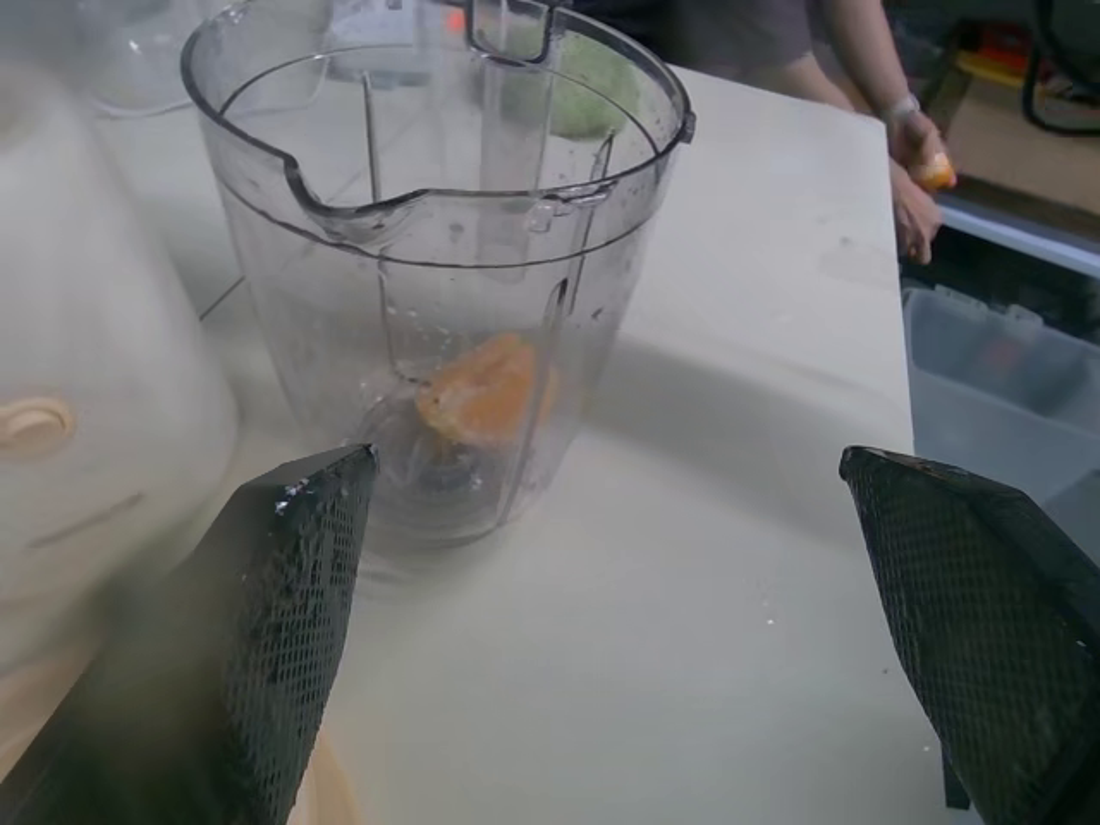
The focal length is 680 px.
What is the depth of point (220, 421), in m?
0.27
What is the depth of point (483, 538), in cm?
28.6
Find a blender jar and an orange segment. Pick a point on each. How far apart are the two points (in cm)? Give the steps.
Blender jar: at (440, 222), depth ≈ 13.7 cm
Orange segment: at (475, 403), depth ≈ 20.0 cm
Offset across the image ≈ 3.5 cm
Depth offset = 20.0 - 13.7 = 6.3 cm
Total distance = sqrt(offset across the image^2 + depth offset^2) = sqrt(3.5^2 + 6.3^2) = 7.2 cm
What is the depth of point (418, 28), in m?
0.22
